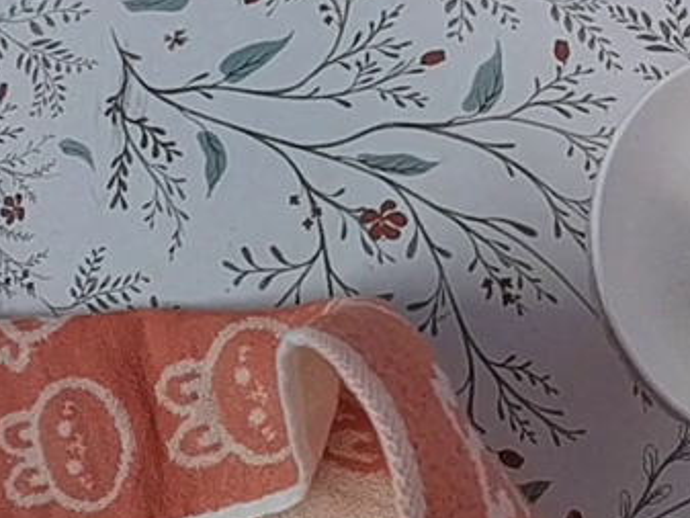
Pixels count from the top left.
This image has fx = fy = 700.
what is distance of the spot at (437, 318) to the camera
9.3 in
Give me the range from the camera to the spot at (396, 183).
9.9 in
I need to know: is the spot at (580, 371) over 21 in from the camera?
No
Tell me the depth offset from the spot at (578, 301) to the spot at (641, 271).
-2.1 in
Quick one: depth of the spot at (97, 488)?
9.5 in
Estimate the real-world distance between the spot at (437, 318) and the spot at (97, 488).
5.6 in
